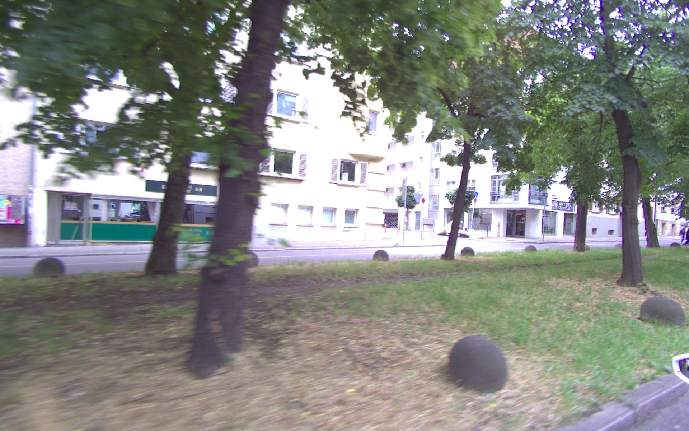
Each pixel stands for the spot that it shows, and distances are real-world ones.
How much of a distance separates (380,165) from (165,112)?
19086 millimetres

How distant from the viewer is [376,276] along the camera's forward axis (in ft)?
24.7

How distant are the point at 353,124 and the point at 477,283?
3.78 meters

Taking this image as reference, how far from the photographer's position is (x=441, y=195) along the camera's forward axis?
3660 cm

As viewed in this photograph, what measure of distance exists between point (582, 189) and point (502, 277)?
17.8ft

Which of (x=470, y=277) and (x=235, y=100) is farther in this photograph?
(x=470, y=277)

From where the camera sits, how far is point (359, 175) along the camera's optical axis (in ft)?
69.6

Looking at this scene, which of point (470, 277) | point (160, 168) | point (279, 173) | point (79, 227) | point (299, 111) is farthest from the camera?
point (79, 227)

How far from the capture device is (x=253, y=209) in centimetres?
301

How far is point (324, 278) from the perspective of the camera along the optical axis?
22.9 ft

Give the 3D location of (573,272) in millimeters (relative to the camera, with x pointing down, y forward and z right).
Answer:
(1151, 7752, 4977)

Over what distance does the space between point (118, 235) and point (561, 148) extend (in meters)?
18.2

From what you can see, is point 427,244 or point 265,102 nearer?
point 265,102

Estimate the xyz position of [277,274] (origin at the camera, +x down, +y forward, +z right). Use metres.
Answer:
(1.07, 7.04, -1.39)

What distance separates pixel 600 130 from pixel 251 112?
11.8 metres

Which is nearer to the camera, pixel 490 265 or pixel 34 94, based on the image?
pixel 34 94

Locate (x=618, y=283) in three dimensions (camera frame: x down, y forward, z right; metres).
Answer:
(1.14, 6.40, 4.93)

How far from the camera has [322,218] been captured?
20.6 metres

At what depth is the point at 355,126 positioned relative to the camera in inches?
176

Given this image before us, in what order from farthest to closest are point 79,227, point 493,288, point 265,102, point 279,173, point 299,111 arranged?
1. point 79,227
2. point 493,288
3. point 279,173
4. point 265,102
5. point 299,111

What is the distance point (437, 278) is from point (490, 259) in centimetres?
399

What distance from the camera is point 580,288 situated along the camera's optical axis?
636 cm

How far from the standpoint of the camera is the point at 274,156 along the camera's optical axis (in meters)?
2.89
